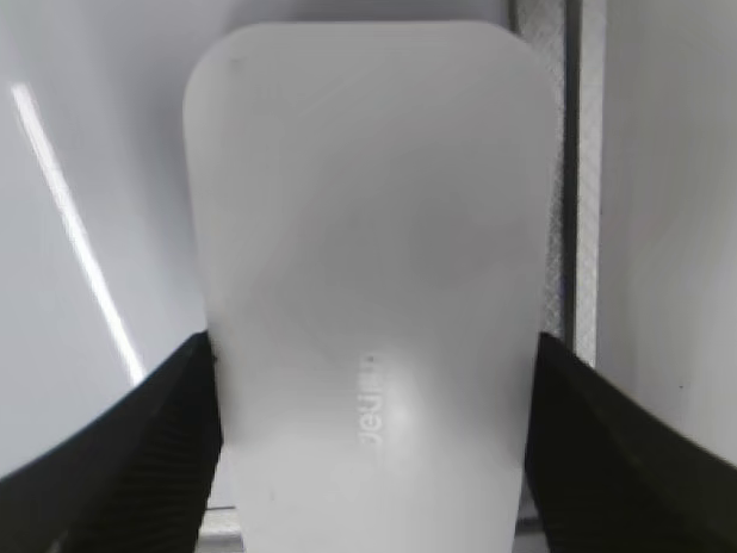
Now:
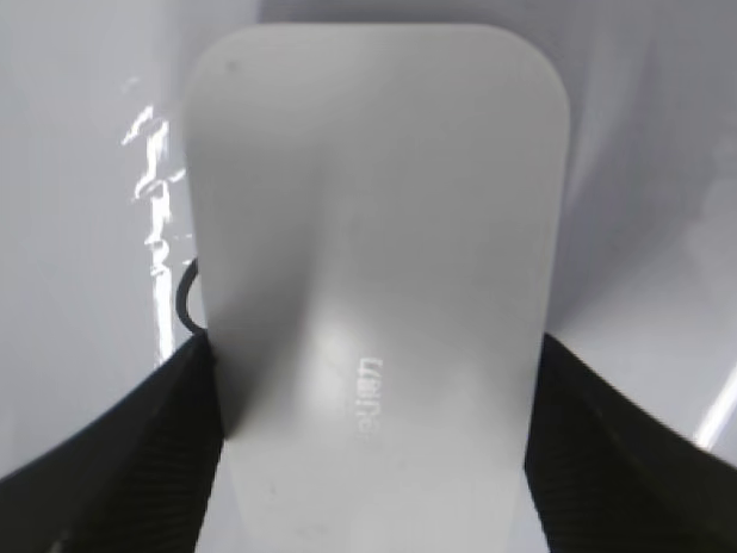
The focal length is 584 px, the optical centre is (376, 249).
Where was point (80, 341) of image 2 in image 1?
out of view
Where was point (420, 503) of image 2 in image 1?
out of view
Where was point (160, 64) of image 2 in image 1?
out of view
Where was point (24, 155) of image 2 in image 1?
out of view
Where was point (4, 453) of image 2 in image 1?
out of view
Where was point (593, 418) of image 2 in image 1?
on the gripper
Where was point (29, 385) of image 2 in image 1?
out of view
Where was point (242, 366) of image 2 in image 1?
moved
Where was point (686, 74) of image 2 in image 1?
out of view
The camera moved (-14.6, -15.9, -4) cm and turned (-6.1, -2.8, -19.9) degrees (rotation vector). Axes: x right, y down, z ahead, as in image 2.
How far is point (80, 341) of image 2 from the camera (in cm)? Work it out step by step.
In image 1: out of view, so can't triangulate
Estimated depth ≈ 18.6 cm
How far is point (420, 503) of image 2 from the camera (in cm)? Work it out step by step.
In image 1: out of view, so can't triangulate
Estimated depth ≈ 13.0 cm
